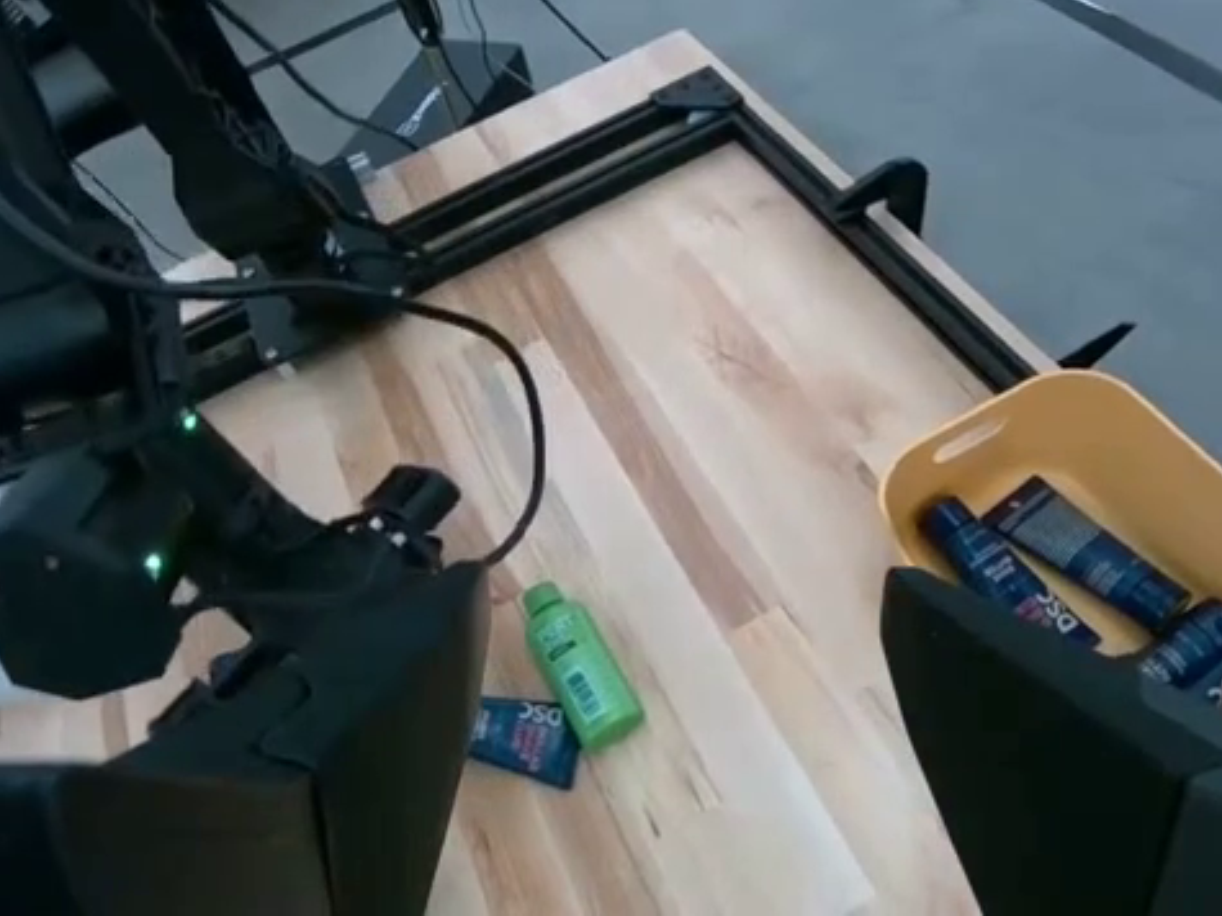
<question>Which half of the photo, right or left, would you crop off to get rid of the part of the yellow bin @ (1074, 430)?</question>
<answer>right</answer>
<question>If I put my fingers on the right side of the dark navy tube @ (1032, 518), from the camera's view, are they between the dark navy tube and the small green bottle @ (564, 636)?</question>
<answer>no</answer>
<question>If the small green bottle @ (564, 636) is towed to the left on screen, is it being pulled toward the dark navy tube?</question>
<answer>no</answer>
